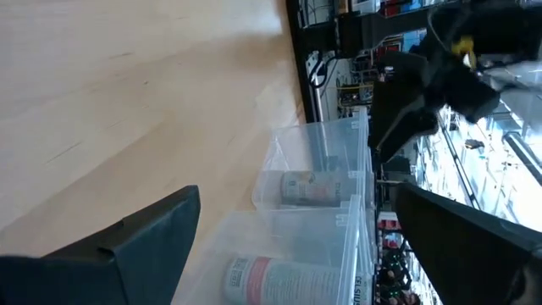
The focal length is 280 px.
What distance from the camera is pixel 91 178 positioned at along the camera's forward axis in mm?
173

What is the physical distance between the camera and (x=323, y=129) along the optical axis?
41.1cm

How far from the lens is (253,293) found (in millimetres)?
280

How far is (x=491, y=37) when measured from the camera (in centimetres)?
30.7

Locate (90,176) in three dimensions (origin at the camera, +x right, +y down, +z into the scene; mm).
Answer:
(-113, 17, 172)

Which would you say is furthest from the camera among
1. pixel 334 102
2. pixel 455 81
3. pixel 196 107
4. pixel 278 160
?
pixel 334 102

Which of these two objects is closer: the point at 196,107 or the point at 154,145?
the point at 154,145

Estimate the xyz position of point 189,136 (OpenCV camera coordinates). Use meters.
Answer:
(-0.076, -0.013, 0.263)

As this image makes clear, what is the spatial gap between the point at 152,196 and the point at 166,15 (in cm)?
15.6

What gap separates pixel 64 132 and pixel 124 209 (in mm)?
66

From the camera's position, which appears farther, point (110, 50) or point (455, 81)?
point (455, 81)

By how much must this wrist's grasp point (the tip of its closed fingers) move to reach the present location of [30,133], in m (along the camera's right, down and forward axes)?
(-0.136, -0.027, 0.035)

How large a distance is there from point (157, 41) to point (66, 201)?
0.143m

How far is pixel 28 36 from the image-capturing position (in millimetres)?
145

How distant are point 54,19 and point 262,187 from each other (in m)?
0.293

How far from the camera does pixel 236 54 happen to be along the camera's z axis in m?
0.358

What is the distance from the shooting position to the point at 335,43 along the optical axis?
576 millimetres

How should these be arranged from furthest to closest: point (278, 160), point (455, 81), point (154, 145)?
1. point (278, 160)
2. point (455, 81)
3. point (154, 145)

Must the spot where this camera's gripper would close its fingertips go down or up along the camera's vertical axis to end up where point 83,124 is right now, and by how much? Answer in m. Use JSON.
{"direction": "up", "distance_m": 0.034}

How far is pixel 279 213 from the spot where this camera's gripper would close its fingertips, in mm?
195

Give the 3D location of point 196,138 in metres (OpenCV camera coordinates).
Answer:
(-0.071, -0.012, 0.274)

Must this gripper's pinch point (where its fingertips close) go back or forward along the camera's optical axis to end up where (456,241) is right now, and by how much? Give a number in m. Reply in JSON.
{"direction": "back", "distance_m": 0.033}

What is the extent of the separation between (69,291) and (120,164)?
0.163m

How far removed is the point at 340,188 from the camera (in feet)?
1.029

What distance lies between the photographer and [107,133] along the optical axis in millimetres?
184

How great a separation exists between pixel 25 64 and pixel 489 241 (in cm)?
20.7
